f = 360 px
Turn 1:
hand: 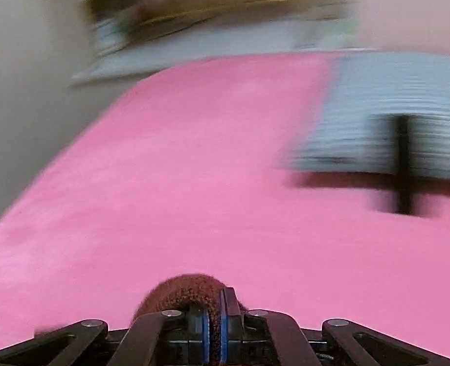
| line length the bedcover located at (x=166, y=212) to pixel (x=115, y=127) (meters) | 0.503 |
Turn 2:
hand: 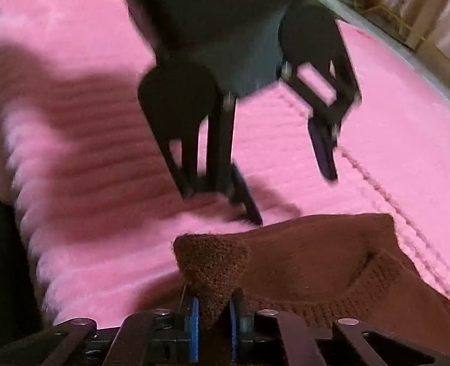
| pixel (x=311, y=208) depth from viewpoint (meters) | 0.281 |
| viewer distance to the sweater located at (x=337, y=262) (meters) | 0.234 |
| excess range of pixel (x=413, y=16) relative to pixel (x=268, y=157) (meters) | 1.437 |
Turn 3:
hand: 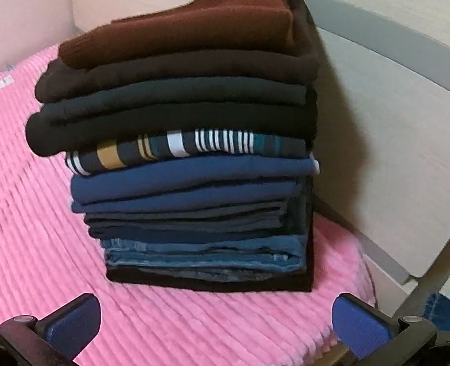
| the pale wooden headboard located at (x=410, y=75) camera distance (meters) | 0.452 |
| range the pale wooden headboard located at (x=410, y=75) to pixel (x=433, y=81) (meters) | 0.036 |
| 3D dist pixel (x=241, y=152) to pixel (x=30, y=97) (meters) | 1.021 |
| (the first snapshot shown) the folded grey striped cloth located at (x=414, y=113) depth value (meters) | 0.545 |
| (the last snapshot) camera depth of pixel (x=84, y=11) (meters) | 1.266 |
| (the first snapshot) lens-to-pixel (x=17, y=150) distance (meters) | 1.611 |
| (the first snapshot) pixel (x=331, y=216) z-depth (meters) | 0.601 |
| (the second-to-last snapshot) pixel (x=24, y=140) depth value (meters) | 0.204 |
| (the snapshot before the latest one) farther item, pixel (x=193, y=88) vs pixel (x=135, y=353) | pixel (x=193, y=88) |
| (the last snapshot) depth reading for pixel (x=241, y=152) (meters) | 0.448 |
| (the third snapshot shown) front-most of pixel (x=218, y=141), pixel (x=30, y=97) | pixel (x=218, y=141) |
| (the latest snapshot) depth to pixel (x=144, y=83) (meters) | 0.405 |
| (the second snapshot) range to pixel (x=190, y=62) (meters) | 0.168 |
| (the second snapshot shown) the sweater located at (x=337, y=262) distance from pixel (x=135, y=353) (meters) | 0.189 |
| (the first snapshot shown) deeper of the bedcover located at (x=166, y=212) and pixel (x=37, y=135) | pixel (x=37, y=135) |
